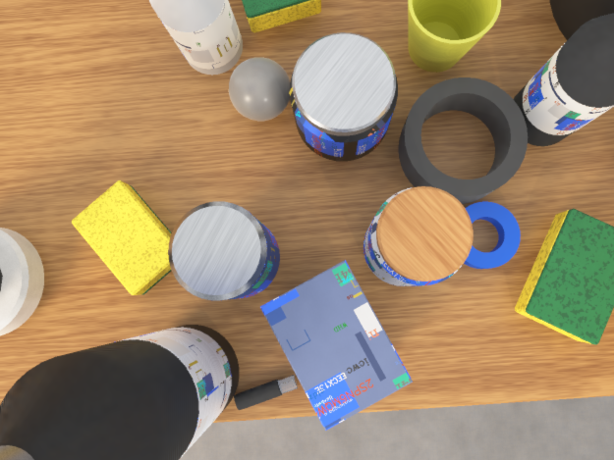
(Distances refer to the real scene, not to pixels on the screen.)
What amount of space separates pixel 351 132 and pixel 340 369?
18.6 cm

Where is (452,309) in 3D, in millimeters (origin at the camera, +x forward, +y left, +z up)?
(516, -132, -72)

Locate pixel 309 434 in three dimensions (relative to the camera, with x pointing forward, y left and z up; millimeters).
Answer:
(1099, -6, -390)

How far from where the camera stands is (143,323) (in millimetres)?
529

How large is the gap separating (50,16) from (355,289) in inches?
16.92

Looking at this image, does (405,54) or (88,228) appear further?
(405,54)

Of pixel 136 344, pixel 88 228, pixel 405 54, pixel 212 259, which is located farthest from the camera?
pixel 405 54

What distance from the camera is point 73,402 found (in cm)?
26.2

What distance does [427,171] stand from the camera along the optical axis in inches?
18.96

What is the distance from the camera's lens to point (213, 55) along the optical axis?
0.507 meters

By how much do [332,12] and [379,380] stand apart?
36.3 cm

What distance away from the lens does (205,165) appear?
0.541 metres

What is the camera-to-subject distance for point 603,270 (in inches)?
18.82

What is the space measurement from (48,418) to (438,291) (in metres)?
0.355

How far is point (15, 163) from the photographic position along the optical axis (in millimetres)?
550

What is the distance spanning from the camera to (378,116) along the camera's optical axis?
44.1cm

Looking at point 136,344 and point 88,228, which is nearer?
point 136,344
